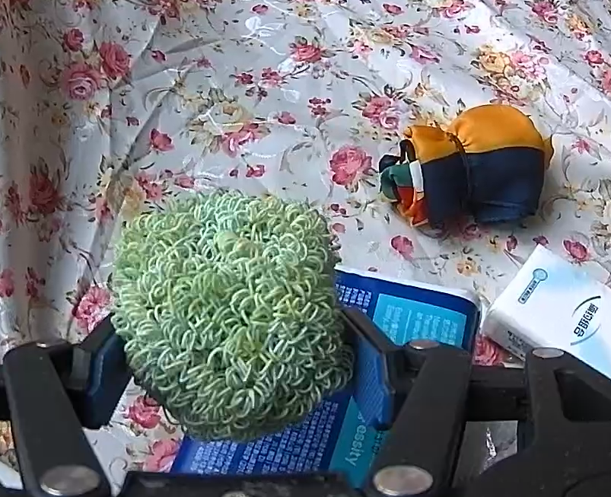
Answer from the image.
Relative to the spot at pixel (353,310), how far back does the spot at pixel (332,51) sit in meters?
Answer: 0.234 m
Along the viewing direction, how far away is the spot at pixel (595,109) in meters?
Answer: 0.327 m
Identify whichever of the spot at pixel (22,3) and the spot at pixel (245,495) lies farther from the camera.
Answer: the spot at pixel (22,3)
